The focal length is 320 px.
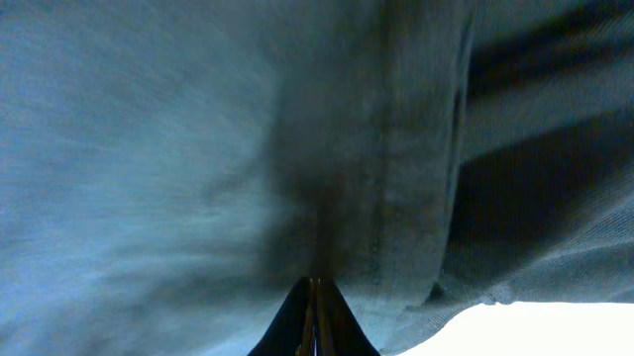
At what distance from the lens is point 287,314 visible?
0.068 m

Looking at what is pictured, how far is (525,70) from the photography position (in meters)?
0.093

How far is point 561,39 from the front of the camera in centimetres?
9.0

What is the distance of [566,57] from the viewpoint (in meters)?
0.091
